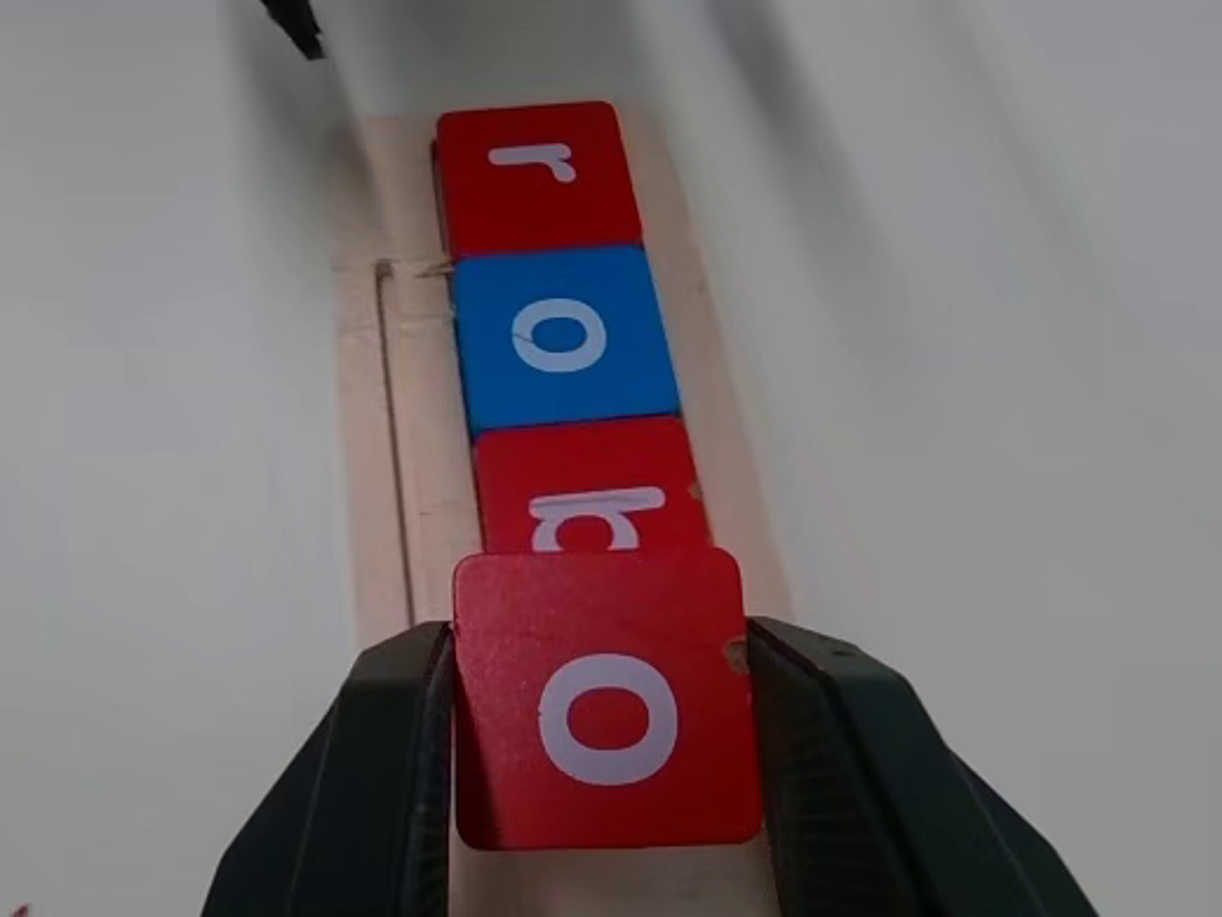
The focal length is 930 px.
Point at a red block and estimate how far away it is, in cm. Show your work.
Position in the image: (602, 718)
Edges: (600, 557), (610, 848)
Span in pixels = √((610 − 600)² + (848 − 557)²) = 291 px
Real span ≈ 2.9 cm
Depth = focal length × real span ÷ span in pixels = 930 × 2.9 ÷ 291 = 9.3 cm
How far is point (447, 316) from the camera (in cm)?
14.0
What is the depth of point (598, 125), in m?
0.143
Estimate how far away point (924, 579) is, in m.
0.135
